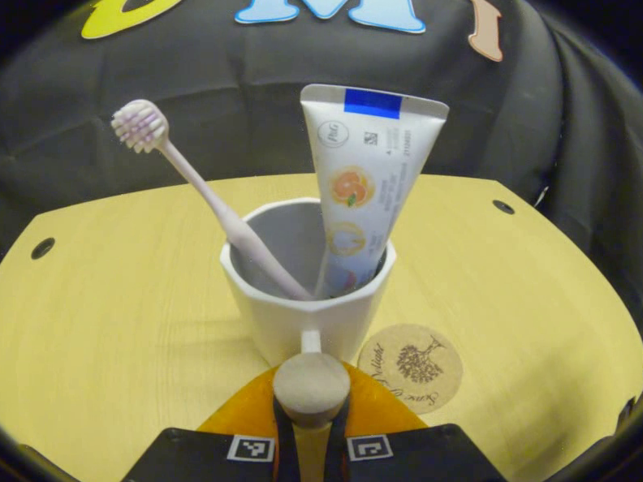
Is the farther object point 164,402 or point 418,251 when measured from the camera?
point 418,251

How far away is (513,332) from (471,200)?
0.360m

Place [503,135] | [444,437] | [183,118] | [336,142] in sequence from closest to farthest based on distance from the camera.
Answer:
[444,437], [336,142], [183,118], [503,135]

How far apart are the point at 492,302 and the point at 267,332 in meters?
0.268

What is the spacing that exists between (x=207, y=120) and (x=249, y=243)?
0.458 meters

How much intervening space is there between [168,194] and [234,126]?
20.2 cm

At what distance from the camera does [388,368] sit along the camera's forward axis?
18.2 cm

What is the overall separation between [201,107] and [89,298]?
16.94 inches

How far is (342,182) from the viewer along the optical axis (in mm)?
100

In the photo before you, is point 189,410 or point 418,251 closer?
point 189,410

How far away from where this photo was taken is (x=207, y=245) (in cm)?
30.2

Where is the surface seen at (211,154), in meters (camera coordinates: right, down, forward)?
(-0.229, -0.213, 0.490)

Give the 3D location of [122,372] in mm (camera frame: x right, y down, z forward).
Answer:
(-169, 124, 145)

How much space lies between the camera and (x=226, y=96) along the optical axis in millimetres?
409

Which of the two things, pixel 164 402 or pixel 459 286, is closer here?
pixel 164 402

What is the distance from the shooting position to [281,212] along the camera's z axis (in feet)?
0.540

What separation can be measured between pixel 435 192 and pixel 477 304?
312 mm

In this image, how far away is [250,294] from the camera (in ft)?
0.354

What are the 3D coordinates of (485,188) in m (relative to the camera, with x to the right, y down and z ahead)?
(0.422, -0.160, 0.564)

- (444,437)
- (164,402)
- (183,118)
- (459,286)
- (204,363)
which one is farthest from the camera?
(183,118)

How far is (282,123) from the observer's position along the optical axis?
47.7cm

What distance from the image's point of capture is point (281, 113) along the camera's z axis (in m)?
0.459

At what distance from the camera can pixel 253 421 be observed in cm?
7.1
